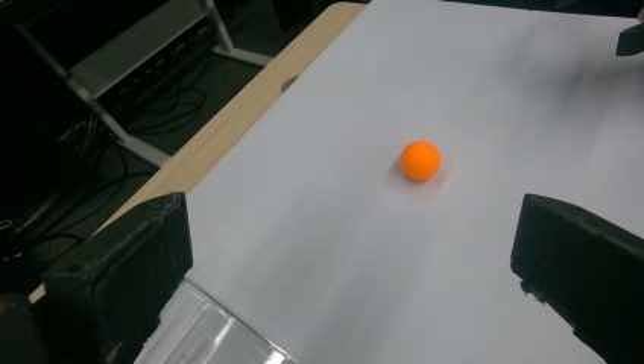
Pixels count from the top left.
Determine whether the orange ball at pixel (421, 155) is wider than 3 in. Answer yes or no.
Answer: no
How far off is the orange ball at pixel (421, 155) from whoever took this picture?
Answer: 33 cm
